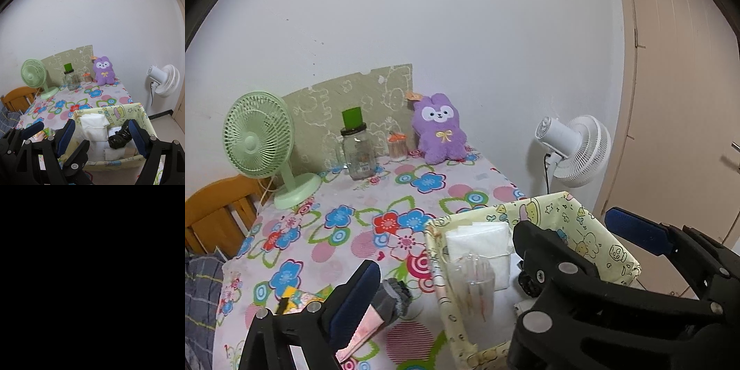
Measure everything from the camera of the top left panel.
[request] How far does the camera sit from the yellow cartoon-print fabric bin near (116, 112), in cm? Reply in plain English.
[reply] The estimated depth of the yellow cartoon-print fabric bin near (116, 112) from the camera is 24.6 cm.
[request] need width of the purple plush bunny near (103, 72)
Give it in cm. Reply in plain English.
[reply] The real-world width of the purple plush bunny near (103, 72) is close to 12.8 cm.
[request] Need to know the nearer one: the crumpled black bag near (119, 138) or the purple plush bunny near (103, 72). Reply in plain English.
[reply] Of the crumpled black bag near (119, 138) and the purple plush bunny near (103, 72), nearest the camera position is the crumpled black bag.
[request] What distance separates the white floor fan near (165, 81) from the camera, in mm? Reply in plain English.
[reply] Looking through the camera, the white floor fan near (165, 81) is about 536 mm away.
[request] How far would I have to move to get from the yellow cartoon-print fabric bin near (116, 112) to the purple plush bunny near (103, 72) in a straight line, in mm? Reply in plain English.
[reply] Measured point to point, the yellow cartoon-print fabric bin near (116, 112) and the purple plush bunny near (103, 72) are 383 mm apart.
